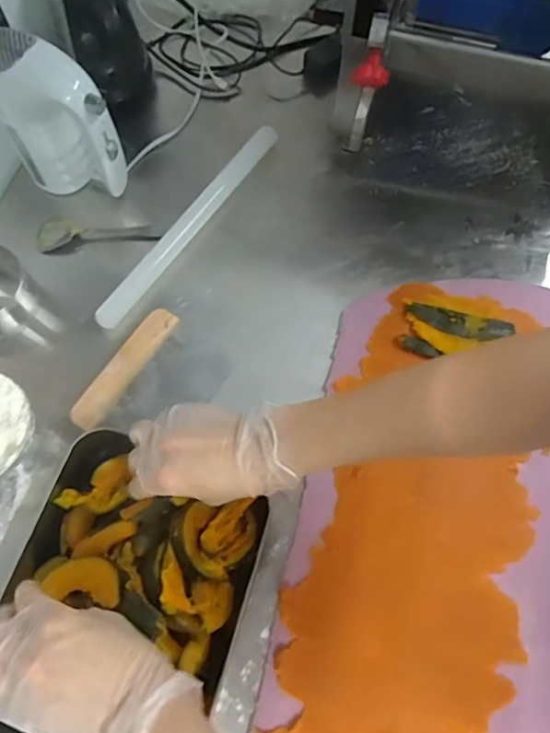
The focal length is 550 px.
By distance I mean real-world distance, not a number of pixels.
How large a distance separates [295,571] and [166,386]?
221mm

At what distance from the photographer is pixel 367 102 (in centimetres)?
61.9

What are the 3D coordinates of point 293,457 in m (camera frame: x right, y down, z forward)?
(0.013, 0.063, 0.389)

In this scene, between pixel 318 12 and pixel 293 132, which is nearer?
pixel 293 132

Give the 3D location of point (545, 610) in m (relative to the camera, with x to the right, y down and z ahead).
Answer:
(0.240, 0.215, 0.511)

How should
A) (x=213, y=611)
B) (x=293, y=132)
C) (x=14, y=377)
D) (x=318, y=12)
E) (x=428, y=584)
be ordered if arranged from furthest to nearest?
(x=318, y=12) → (x=293, y=132) → (x=14, y=377) → (x=428, y=584) → (x=213, y=611)

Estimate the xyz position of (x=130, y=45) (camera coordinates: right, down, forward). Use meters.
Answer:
(-0.175, -0.389, 0.635)

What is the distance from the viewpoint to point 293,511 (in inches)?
21.06

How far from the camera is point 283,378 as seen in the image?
59.2cm

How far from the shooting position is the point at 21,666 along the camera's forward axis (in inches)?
13.80

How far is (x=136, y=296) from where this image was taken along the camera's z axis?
0.598 metres

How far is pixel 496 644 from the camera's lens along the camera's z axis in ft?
1.632

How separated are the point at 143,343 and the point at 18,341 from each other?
0.167 m

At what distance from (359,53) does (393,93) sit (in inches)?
8.11

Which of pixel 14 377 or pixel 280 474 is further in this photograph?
pixel 14 377

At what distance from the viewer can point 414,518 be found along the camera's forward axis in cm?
53.3

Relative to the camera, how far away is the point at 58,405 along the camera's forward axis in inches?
24.76

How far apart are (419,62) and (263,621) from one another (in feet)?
2.472

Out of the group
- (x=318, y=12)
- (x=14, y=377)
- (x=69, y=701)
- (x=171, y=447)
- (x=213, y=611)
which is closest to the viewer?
(x=69, y=701)

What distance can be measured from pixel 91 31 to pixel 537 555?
73.5 cm

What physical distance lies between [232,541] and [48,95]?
0.455m

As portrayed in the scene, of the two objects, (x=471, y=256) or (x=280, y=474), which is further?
(x=471, y=256)

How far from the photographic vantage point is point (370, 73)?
53.1cm
